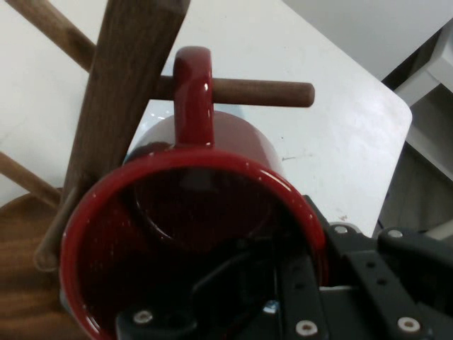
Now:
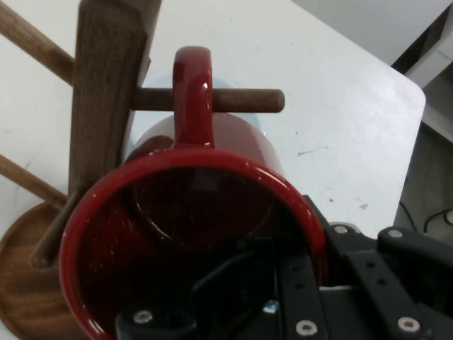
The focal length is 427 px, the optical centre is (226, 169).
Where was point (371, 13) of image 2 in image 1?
[364, 28]
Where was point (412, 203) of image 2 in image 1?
[388, 221]
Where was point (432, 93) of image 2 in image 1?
[418, 113]
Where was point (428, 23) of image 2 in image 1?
[420, 43]
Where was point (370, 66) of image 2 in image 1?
[360, 78]
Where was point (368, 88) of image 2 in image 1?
[356, 100]
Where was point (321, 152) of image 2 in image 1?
[305, 159]
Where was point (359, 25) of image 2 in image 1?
[352, 39]
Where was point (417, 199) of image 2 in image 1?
[394, 217]
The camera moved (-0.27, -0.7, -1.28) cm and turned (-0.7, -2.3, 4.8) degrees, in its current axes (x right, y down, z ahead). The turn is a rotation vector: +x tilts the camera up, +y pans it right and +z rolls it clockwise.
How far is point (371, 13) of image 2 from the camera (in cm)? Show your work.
Match in image 1: (364, 28)
Lens distortion: small
Without the rotation = (364, 28) rotated by (0.7, 2.3, -4.8) degrees = (371, 8)
Parallax in y = 8 - 13 = -5 px, too small to triangulate
Estimated depth ≈ 112.1 cm
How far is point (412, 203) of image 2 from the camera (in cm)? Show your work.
Match in image 1: (388, 221)
Lens distortion: small
Without the rotation = (388, 221) rotated by (0.7, 2.3, -4.8) degrees = (411, 202)
Parallax in x = 411 - 412 = -1 px, too small to triangulate
Estimated depth ≈ 152.6 cm
